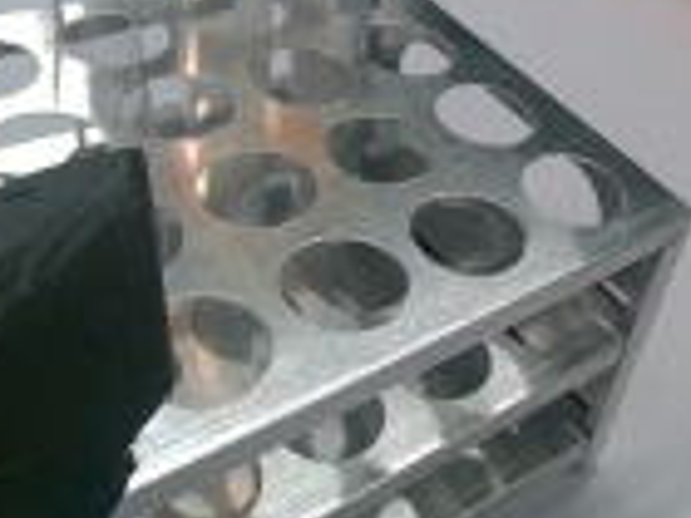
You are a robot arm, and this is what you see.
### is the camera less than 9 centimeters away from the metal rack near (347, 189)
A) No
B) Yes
A)

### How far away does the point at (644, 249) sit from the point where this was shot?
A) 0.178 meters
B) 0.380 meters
A)

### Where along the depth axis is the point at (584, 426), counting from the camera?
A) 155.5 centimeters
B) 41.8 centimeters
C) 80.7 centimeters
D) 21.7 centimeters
D)

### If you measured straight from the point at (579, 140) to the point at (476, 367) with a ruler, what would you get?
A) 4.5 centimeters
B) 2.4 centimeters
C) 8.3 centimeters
A)

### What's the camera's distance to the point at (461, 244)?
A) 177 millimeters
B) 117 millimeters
A)

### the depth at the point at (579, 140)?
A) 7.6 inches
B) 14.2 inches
A)

